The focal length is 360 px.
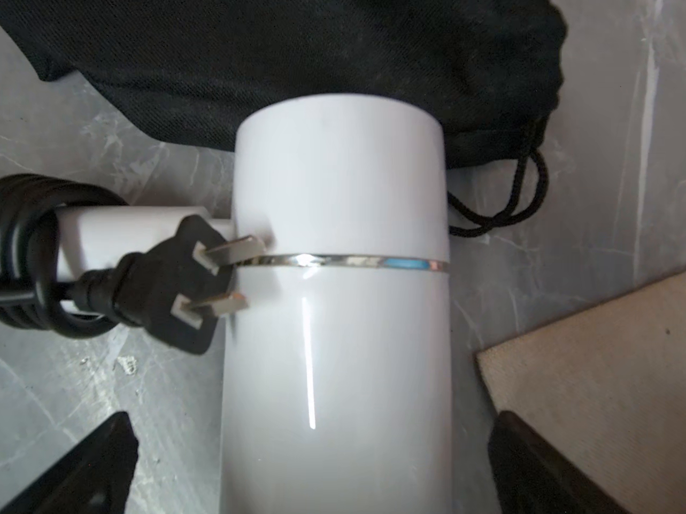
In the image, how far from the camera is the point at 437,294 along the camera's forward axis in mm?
95

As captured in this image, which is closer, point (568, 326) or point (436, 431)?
point (436, 431)

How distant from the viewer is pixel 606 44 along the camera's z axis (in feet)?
0.590

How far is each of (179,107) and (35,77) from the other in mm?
80

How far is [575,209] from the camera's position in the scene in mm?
168

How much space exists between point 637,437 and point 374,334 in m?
0.135

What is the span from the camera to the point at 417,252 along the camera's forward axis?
0.089 metres

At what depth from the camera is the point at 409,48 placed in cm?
13.0

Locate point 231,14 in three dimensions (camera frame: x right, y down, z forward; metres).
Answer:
(-0.043, -0.086, 0.127)

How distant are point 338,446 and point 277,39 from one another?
0.418ft

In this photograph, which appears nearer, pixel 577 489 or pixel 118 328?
pixel 577 489

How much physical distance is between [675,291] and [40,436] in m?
0.255

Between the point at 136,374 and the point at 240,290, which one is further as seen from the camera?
the point at 136,374

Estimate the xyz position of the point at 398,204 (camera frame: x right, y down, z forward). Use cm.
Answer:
(1.3, -1.2, 8.7)

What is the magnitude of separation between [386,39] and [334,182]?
7.9cm

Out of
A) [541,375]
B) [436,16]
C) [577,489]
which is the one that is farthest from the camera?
[541,375]

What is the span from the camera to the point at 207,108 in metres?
0.121

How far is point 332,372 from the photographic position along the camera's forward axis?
8.2 centimetres

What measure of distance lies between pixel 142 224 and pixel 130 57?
0.057 metres

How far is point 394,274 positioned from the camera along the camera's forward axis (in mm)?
85

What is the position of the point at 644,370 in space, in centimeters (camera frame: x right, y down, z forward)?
(11.7, 4.0, 15.6)

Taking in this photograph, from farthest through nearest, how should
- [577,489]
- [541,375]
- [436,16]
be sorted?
[541,375]
[436,16]
[577,489]

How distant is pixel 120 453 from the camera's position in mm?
84
